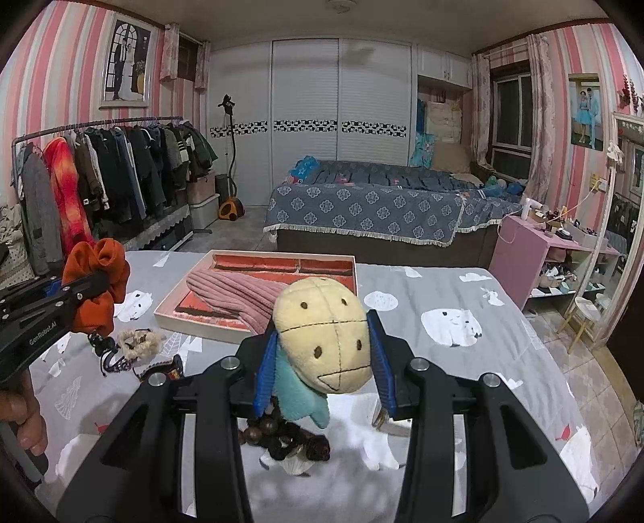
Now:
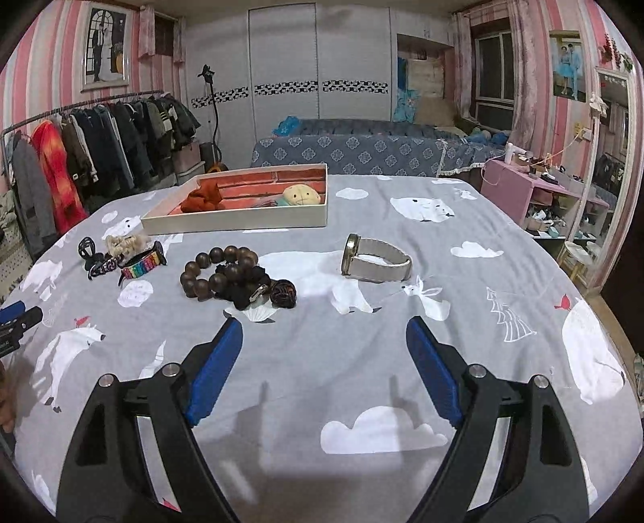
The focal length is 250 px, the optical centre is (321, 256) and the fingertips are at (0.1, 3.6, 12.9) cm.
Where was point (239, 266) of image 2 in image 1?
[273, 421]
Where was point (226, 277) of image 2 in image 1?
[261, 431]
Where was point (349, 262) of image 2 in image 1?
[383, 422]
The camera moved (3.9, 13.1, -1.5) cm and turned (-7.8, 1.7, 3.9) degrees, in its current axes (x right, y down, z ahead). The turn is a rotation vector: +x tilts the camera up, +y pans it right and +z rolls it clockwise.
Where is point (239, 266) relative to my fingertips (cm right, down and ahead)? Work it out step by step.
In image 1: (273, 421)
Lens distortion: too large to triangulate
Depth ≈ 24.4 cm
Right of the camera ≈ -8.4 cm
Down from the camera ≈ 1.1 cm
Offset = (right, down, depth) - fingertips = (-8.4, 1.1, 24.4) - (0.1, 3.6, 12.9) = (-8.5, -2.5, 11.5) cm
Between the fingers? no
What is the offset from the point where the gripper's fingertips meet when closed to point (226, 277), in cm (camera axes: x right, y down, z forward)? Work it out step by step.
In image 1: (261, 431)
Lens distortion: too large to triangulate
Depth ≈ 23.6 cm
Right of the camera ≈ -9.5 cm
Down from the camera ≈ 2.2 cm
Offset = (right, down, depth) - fingertips = (-9.5, 2.2, 23.6) - (0.1, 3.6, 12.9) = (-9.6, -1.4, 10.7) cm
Between the fingers? no
